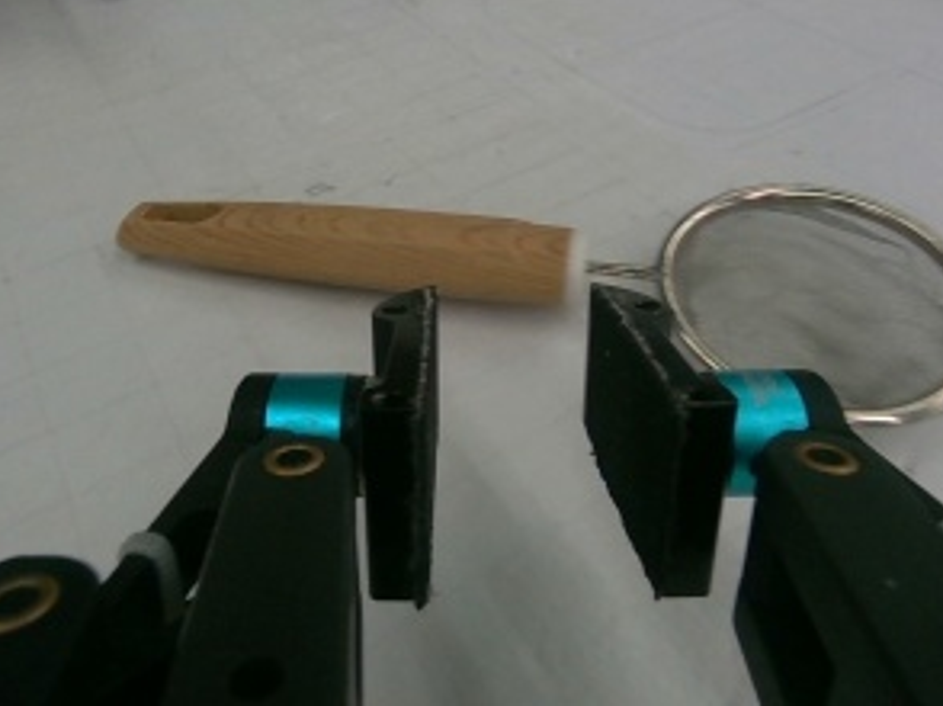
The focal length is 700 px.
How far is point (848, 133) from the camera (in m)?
0.225
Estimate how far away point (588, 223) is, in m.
0.196
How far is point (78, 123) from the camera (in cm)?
24.3
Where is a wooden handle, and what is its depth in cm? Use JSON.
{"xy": [392, 248], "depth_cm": 16.6}
